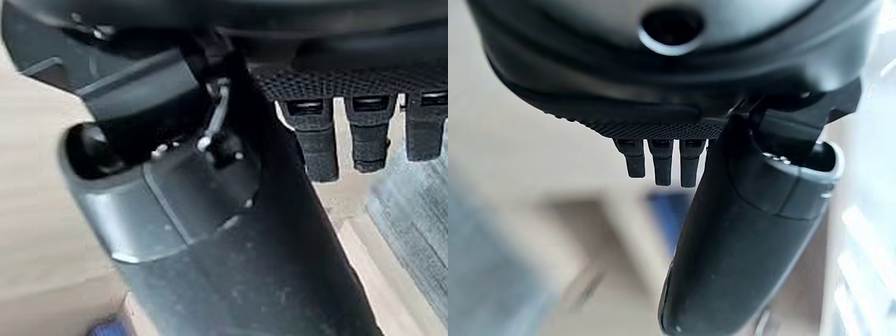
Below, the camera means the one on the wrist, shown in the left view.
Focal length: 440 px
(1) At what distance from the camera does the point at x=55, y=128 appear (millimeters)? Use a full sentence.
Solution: The depth of the point at x=55, y=128 is 326 millimeters.
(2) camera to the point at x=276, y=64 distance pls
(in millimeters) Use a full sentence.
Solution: The depth of the point at x=276, y=64 is 65 millimeters.
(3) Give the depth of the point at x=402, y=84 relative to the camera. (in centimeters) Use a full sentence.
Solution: Along the camera's viewing axis, the point at x=402, y=84 is 7.5 centimeters out.
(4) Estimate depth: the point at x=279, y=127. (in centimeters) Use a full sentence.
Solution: Relative to the camera, the point at x=279, y=127 sits at a depth of 6.3 centimeters.
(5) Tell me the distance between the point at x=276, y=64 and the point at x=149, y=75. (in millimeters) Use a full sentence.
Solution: distance from the point at x=276, y=64 to the point at x=149, y=75 is roughly 19 millimeters
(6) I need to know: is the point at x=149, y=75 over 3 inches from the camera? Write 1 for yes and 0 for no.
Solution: 0
